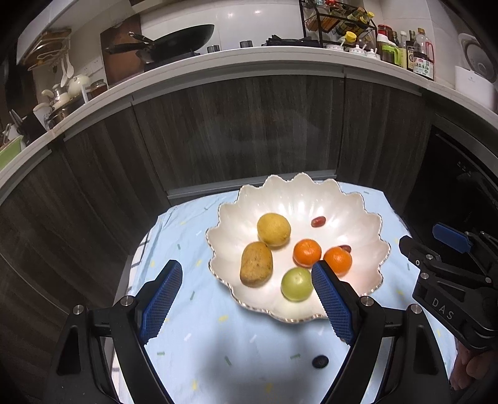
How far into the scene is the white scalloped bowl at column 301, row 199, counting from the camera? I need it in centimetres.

36.7

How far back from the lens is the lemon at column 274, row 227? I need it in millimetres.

296

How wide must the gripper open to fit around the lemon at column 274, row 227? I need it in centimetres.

5.4

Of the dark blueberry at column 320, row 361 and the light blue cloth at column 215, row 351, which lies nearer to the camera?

dark blueberry

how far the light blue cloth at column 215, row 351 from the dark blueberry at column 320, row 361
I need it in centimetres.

14.0

